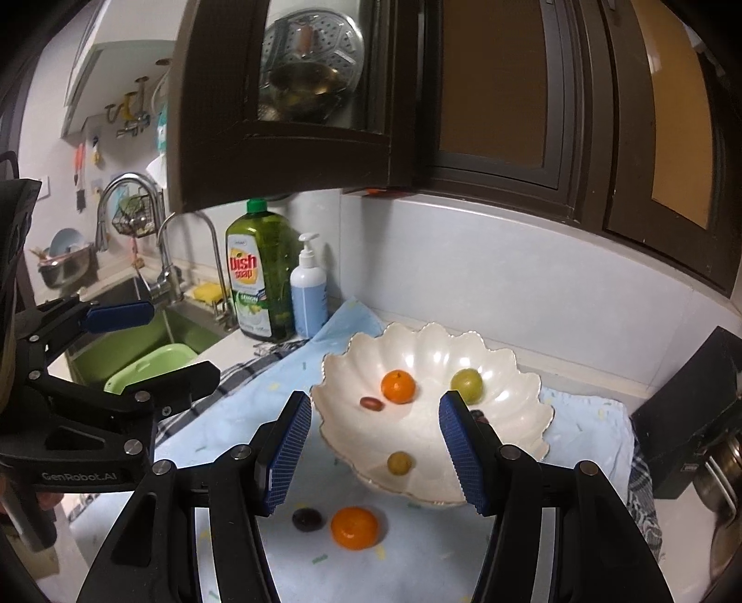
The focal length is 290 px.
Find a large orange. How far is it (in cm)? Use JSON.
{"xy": [398, 384], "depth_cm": 36.2}
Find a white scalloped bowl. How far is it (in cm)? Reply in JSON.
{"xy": [361, 436], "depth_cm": 31.8}
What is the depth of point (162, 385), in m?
0.095
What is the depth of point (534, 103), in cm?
33.9
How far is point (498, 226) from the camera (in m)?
0.345
